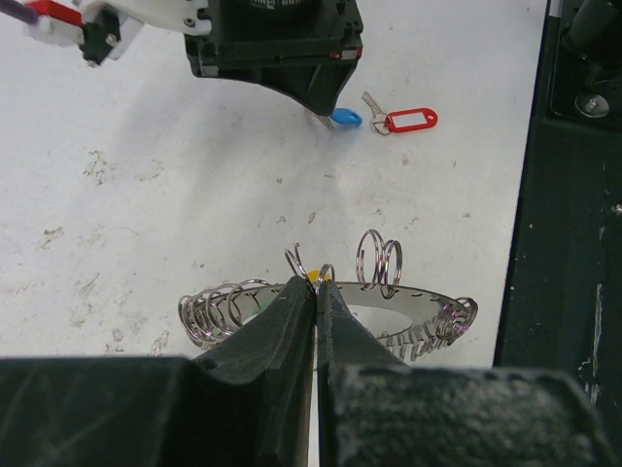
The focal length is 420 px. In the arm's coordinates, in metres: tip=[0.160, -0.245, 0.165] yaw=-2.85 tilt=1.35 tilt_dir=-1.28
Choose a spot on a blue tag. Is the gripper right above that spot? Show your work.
Blue tag: pixel (344, 117)
Going straight down, the gripper lands at: (320, 365)
Gap right in the image: about 0.017 m
Gap up in the image: about 0.210 m
Image right, in the arm's axes = (cos(yaw), sin(yaw)) = (cos(-2.85), sin(-2.85)) = (-0.958, -0.287)
Image up, in the arm's axes = (-sin(yaw), cos(yaw)) = (0.287, -0.958)
Move = gap right * image right + gap up * image up = 0.017 * (-0.958, -0.287) + 0.210 * (0.287, -0.958) = (0.044, -0.206) m
New position = tip + move = (0.160, -0.245) + (0.044, -0.206) = (0.204, -0.451) m
Distance to move = sqrt(0.044^2 + (-0.206)^2) = 0.211 m
Lined up (within 0.02 m)? 0.211 >= 0.02, so no
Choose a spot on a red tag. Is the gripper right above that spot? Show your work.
Red tag: pixel (418, 119)
Going straight down, the gripper lands at: (320, 365)
Gap right in the image: about 0.085 m
Gap up in the image: about 0.216 m
Image right, in the arm's axes = (cos(yaw), sin(yaw)) = (cos(-2.85), sin(-2.85)) = (-0.958, -0.287)
Image up, in the arm's axes = (-sin(yaw), cos(yaw)) = (0.287, -0.958)
Move = gap right * image right + gap up * image up = 0.085 * (-0.958, -0.287) + 0.216 * (0.287, -0.958) = (-0.019, -0.231) m
New position = tip + move = (0.160, -0.245) + (-0.019, -0.231) = (0.141, -0.476) m
Distance to move = sqrt((-0.019)^2 + (-0.231)^2) = 0.232 m
Lined up (within 0.02 m)? 0.232 >= 0.02, so no
